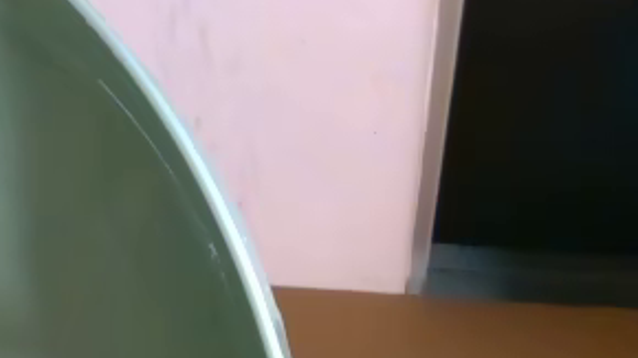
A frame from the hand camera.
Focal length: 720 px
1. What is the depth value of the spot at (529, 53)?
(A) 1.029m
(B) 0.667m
B
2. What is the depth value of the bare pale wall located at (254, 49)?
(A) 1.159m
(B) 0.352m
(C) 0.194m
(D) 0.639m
D
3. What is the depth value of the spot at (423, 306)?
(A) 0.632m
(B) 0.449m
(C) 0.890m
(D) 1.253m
C
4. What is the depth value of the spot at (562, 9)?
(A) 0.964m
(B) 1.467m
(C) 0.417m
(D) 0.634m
D
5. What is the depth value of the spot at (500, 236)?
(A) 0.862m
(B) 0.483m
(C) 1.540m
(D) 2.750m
A
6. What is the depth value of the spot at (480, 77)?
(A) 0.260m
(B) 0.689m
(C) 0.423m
B
